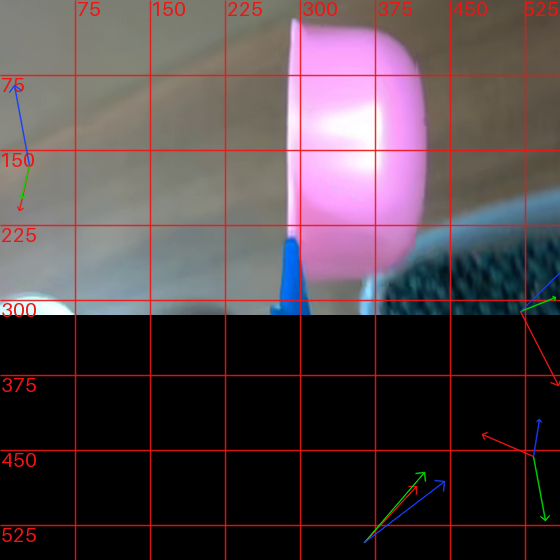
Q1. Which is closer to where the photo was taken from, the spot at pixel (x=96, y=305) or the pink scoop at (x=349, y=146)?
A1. the pink scoop at (x=349, y=146)

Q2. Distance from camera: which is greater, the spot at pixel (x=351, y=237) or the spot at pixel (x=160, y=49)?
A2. the spot at pixel (x=160, y=49)

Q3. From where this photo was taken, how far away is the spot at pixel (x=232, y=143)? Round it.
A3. 51 cm

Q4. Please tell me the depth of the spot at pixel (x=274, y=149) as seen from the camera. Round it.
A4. 48 cm

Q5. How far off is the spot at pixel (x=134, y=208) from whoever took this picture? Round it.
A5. 53 cm

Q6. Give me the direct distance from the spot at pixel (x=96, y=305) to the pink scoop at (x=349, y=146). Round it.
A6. 43 cm

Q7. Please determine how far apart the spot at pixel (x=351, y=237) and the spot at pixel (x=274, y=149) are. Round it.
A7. 34 cm

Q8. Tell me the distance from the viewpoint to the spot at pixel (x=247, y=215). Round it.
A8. 47 cm

